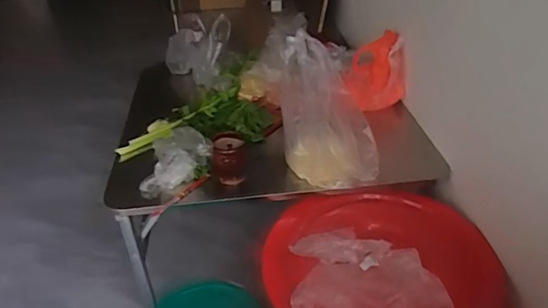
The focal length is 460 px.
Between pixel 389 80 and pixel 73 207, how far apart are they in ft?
4.386

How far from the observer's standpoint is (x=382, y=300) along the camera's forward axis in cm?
79.2

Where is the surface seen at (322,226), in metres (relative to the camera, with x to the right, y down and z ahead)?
(0.120, 0.179, 1.140)

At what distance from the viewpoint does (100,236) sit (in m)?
1.789

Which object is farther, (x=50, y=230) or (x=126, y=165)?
(x=50, y=230)

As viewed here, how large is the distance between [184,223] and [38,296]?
579 millimetres

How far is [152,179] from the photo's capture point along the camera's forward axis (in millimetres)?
1140

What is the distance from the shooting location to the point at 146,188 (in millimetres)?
1149

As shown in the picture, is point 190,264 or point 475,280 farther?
point 190,264

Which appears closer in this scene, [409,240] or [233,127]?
[409,240]

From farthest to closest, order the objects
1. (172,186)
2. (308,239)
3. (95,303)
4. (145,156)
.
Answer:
(95,303) → (145,156) → (172,186) → (308,239)

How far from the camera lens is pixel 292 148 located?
1132 millimetres

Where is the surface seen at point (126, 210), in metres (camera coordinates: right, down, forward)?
(-0.346, 0.132, 1.087)

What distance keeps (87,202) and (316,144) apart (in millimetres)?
1139

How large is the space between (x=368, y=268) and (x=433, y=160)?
674 millimetres

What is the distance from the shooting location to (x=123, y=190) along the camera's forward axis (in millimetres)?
1157

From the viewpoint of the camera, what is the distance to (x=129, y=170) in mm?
1246

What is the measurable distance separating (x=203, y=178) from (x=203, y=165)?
1.56 inches

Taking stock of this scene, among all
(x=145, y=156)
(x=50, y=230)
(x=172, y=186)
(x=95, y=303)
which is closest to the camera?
(x=172, y=186)

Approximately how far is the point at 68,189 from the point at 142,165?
844mm

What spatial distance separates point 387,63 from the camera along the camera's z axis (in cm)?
132.4

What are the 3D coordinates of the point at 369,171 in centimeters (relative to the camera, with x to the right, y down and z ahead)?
(22.2, 4.1, 107.8)

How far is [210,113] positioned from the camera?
53.60 inches
